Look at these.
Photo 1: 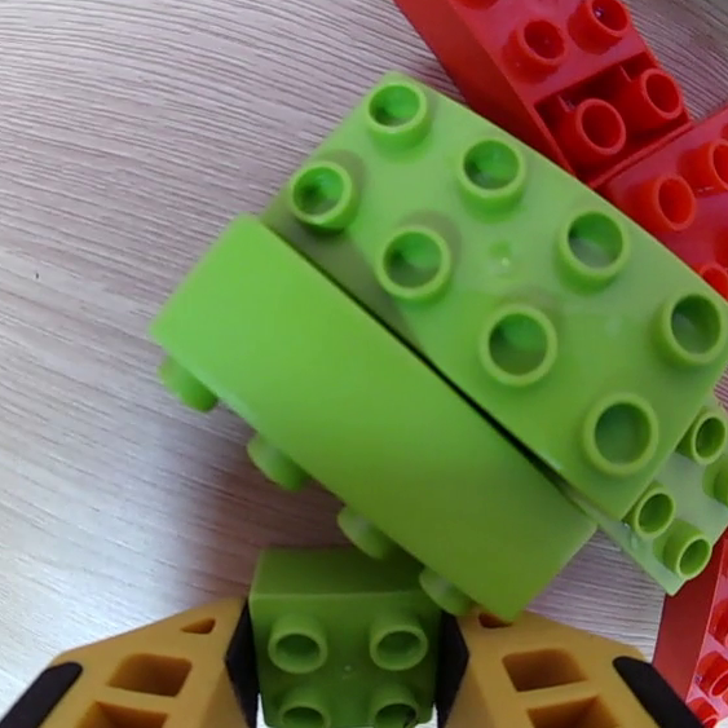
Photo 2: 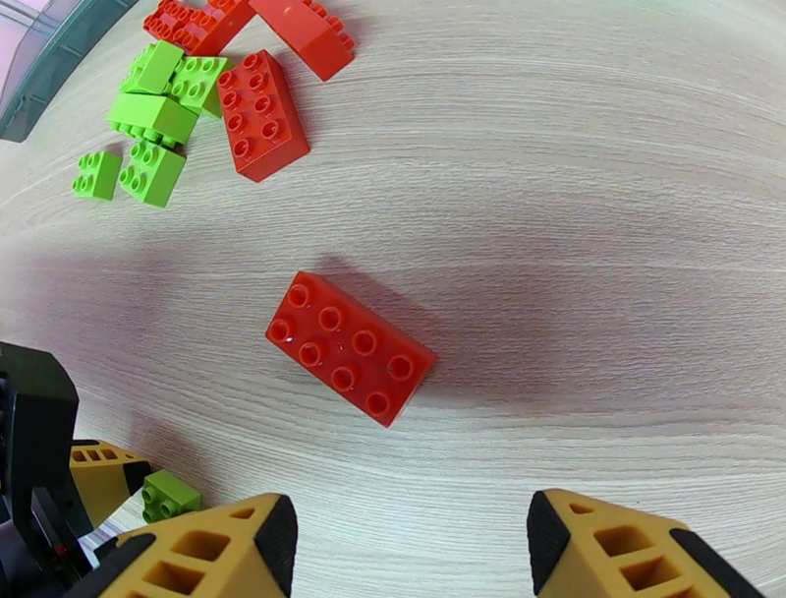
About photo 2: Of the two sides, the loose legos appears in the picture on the left.
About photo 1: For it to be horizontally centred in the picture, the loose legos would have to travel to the left.
